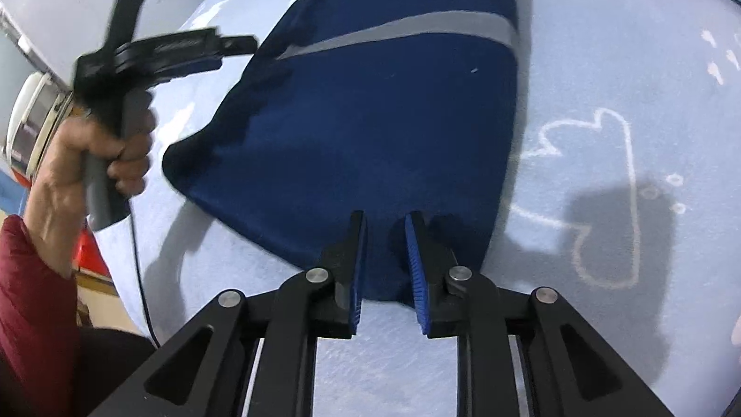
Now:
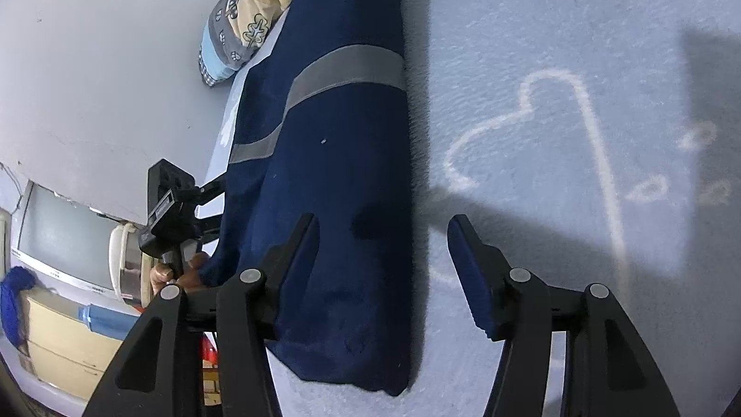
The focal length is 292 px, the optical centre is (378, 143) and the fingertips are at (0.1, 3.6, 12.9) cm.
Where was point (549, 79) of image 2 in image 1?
[612, 116]
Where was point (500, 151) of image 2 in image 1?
[578, 141]
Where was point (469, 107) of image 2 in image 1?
[561, 106]
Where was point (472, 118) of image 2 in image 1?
[562, 114]
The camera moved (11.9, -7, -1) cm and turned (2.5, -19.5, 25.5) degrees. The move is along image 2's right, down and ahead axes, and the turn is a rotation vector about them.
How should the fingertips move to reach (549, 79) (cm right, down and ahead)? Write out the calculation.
Match in image 1: (612, 116)
Lens distortion: too large to triangulate
Depth ≈ 11.3 cm
Right of the camera ≈ 7.7 cm
Down from the camera ≈ -2.9 cm
From the fingertips = (right, down, depth) - fingertips = (7.7, -2.9, 11.3) - (0.1, 3.6, 12.9) = (7.6, -6.5, -1.6) cm
If I closed now, would that point be between the fingertips? no
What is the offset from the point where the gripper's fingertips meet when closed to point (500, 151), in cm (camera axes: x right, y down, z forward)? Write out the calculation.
Match in image 1: (578, 141)
Lens distortion: too large to triangulate
Depth ≈ 12.5 cm
Right of the camera ≈ 5.6 cm
Down from the camera ≈ 0.4 cm
From the fingertips = (right, down, depth) - fingertips = (5.6, 0.4, 12.5) - (0.1, 3.6, 12.9) = (5.5, -3.2, -0.4) cm
If I closed now, would that point be between the fingertips? no
